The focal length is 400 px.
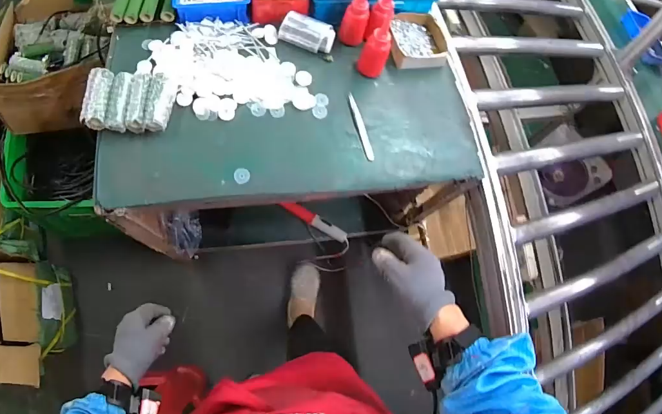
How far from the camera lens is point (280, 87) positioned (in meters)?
0.68

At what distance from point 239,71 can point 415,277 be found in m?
0.46

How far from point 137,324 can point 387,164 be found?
0.47 meters

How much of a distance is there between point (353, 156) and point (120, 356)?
480 mm

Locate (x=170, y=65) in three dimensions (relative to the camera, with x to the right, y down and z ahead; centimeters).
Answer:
(-28.8, -24.8, 63.5)

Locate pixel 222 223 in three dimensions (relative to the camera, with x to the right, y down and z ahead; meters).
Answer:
(-0.278, 0.047, 1.000)

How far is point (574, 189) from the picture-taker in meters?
1.61

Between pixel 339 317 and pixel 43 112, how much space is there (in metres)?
1.20

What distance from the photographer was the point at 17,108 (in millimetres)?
802

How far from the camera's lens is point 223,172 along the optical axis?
24.46 inches

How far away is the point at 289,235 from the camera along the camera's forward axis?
3.524ft

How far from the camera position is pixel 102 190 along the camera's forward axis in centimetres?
57.3

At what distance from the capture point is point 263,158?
64.5 centimetres

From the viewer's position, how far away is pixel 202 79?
2.121 feet

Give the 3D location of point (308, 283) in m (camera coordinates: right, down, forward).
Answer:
(-0.069, 0.251, 1.282)

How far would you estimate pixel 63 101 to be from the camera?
33.78 inches
